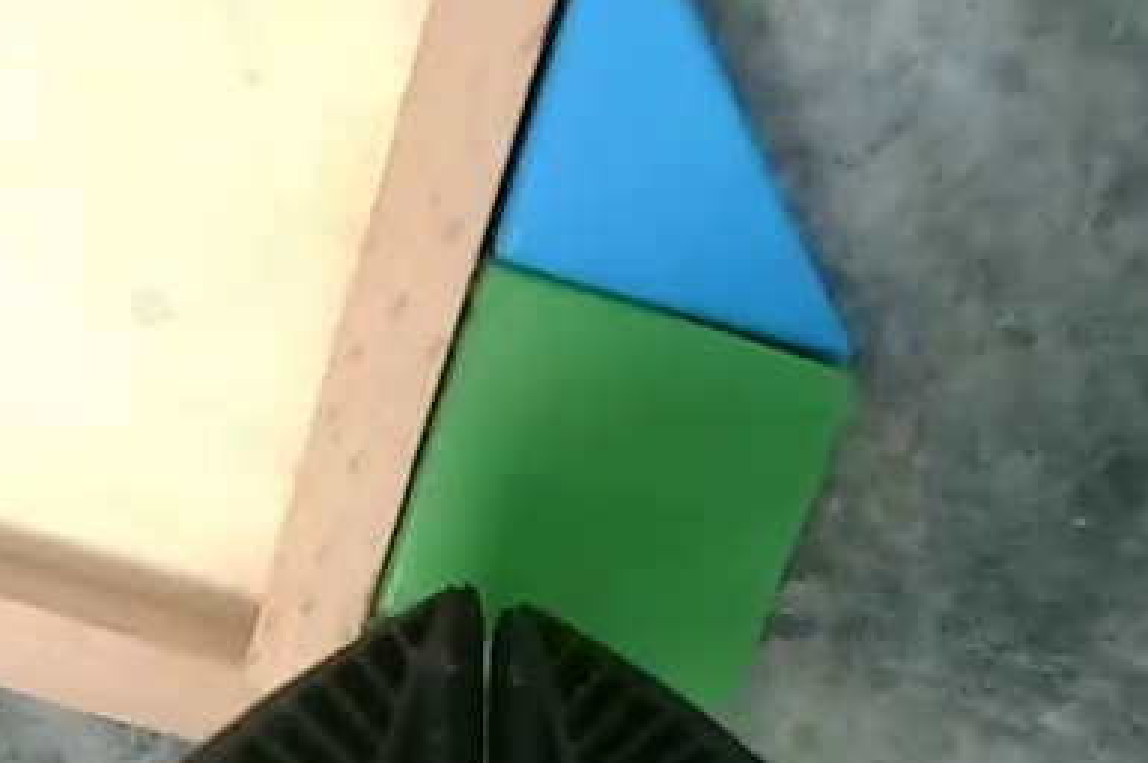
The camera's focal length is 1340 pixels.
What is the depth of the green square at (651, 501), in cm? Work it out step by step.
True size ≈ 3.6 cm
Endpoints: (429, 429), (793, 547)
Size in the image = √((793 − 429)² + (547 − 429)²) = 383 px
Distance from the camera = focal length × true size / size in the image = 1340 × 3.6 / 383 = 12.6 cm
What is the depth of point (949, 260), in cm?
12.9
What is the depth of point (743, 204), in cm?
11.8
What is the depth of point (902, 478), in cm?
13.5
